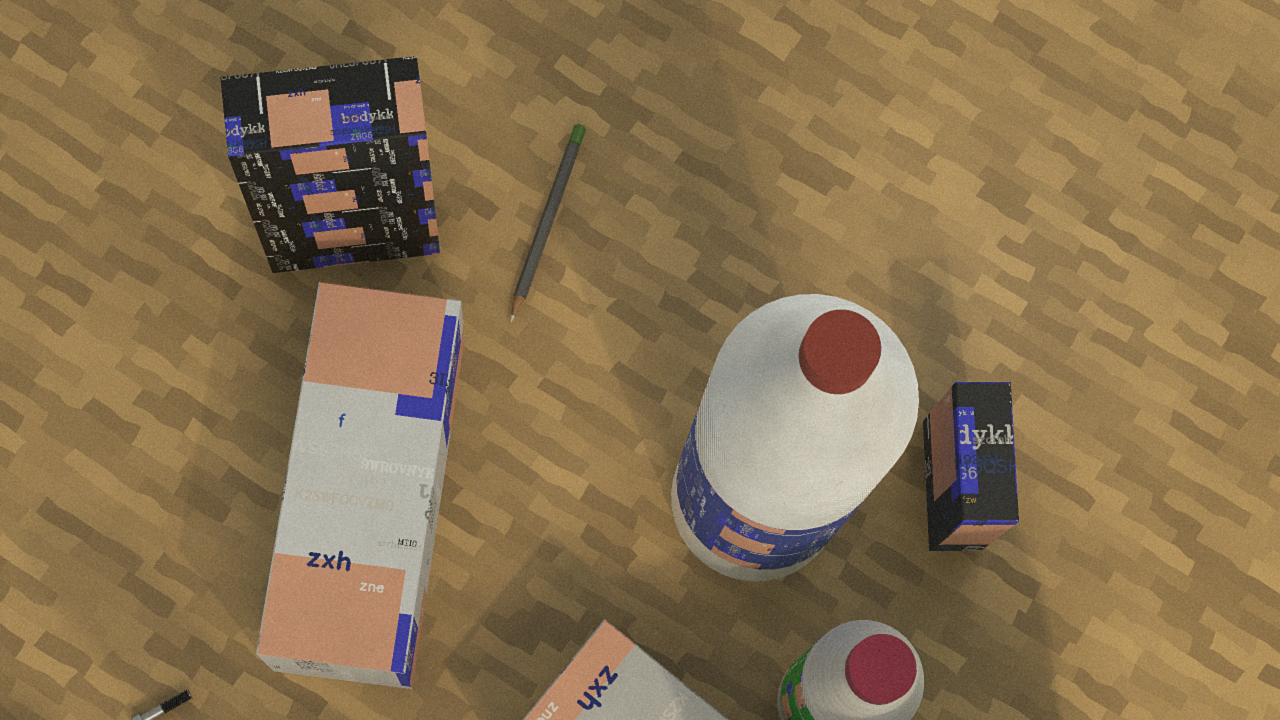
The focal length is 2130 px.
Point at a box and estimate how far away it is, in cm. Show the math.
Pixel: (363, 486)
Edges: (333, 678), (391, 291)
Size in pixels = √((391 - 333)² + (678 - 291)²) = 391 px
True size ≈ 19.2 cm
Depth = focal length · true size / size in pixels = 2130 · 19.2 / 391 = 104.6 cm
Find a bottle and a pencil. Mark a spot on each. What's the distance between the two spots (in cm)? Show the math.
Bottle: pixel (792, 434), depth ≈ 85.7 cm
Pencil: pixel (547, 218), depth ≈ 114.3 cm
Gap in the image plane ≈ 15.3 cm
Depth gap = 114.3 - 85.7 = 28.6 cm
Straight-line distance = √(gap in the image plane² + depth gap²) = √(15.3² + 28.6²) = 32.4 cm
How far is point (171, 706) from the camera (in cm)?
106.8
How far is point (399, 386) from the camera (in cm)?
104.4
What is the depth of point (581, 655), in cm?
103.0
